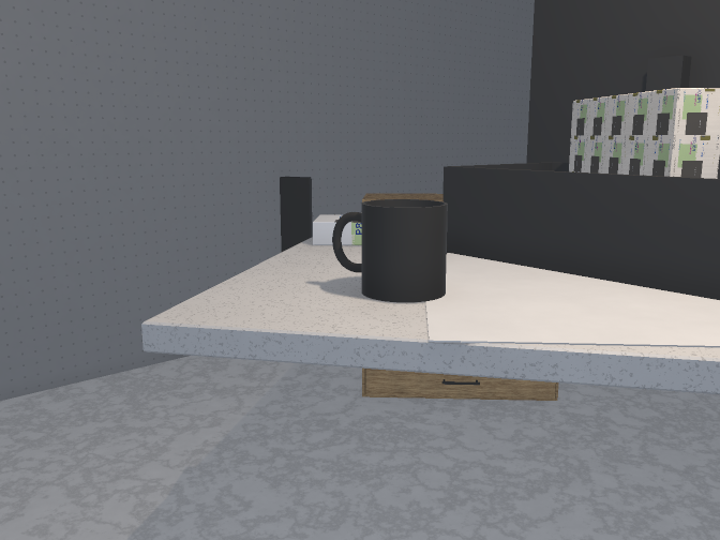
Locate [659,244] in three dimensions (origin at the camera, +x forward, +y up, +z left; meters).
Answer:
(0.686, 0.027, -0.319)

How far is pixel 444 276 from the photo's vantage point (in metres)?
0.662

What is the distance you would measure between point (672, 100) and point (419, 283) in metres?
0.340

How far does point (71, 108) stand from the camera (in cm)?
257.7

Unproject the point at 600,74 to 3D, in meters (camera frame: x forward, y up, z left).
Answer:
(1.095, 0.331, -0.409)

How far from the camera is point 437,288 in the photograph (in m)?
0.653

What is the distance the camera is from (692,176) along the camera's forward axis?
2.290 feet

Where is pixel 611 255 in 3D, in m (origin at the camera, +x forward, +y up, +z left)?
(0.730, 0.016, -0.285)

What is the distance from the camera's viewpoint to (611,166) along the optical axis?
0.821 metres

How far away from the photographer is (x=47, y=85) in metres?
2.509

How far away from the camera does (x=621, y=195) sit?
0.711 meters

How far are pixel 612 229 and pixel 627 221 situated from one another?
0.020 meters

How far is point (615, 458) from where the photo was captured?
2079 millimetres

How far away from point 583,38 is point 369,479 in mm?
1382

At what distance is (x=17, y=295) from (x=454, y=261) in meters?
2.235

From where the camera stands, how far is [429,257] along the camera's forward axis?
2.094 ft

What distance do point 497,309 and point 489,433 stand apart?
69.19 inches
